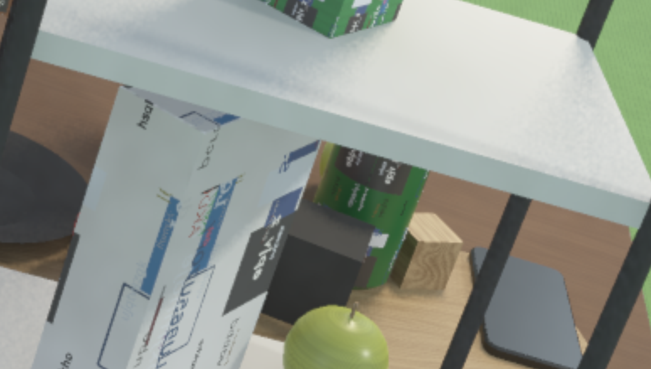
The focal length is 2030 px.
The cube at column 426, row 255 — depth? [m] Return JSON.
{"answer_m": 1.41}
Quick one: depth of the phone at column 529, row 317? [m] Return JSON.
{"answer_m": 1.42}
Determine the additional camera distance of the block at column 317, row 262 over pixel column 182, row 187. [m] Return JSON.
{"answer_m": 0.28}
